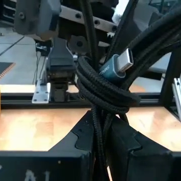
- viewer distance to the spot at pixel 109,151: 83 mm
- camera depth of the spot at pixel 4,135: 375 mm
- measured depth of the spot at pixel 98,143: 80 mm
- lens-to-spot at pixel 172,88 distance: 539 mm
